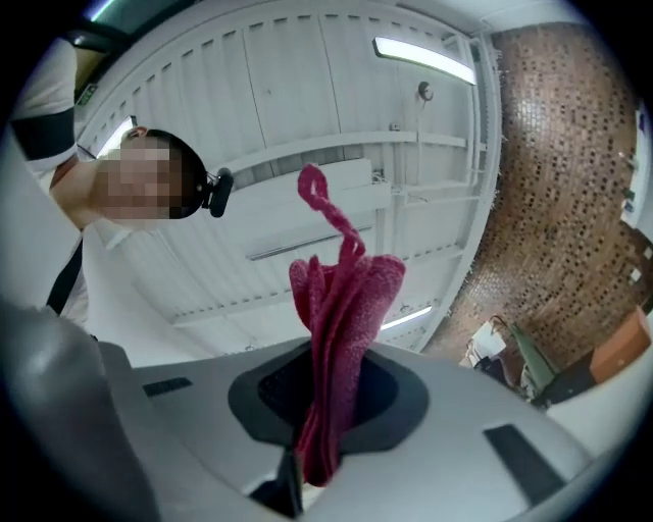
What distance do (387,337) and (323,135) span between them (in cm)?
481.7

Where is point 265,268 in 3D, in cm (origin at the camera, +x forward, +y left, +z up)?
(200.4, 88.4, -8.9)

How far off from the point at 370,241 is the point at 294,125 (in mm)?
1608

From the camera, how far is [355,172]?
1212 millimetres

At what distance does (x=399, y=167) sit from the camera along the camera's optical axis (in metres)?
1.529

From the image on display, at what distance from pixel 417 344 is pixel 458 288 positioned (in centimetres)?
320.9

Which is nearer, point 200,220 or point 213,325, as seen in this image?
point 200,220

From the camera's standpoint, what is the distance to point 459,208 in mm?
1954

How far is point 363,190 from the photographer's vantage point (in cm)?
129.9

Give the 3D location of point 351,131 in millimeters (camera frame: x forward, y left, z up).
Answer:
(1246, -203, 1296)

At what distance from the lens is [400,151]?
142.0 cm

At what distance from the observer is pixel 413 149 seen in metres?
1.411

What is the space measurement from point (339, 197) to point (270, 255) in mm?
930

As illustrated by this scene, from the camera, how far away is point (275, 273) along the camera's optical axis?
2.085 m

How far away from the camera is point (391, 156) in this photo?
144.7 centimetres

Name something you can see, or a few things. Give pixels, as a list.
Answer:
- folded red cloth (343, 304)

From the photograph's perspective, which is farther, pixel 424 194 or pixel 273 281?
pixel 273 281

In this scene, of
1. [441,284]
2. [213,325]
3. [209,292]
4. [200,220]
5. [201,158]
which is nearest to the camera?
[201,158]
